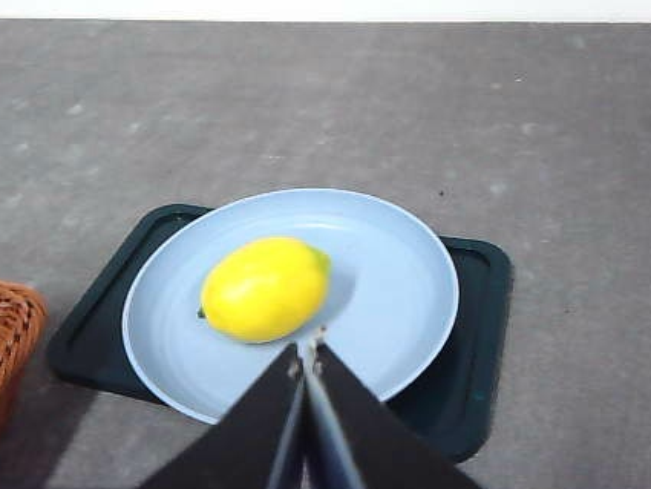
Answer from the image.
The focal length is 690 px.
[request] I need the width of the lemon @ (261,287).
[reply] 2.5 inches.
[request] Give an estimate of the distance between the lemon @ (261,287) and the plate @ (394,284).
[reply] 3.7 inches.
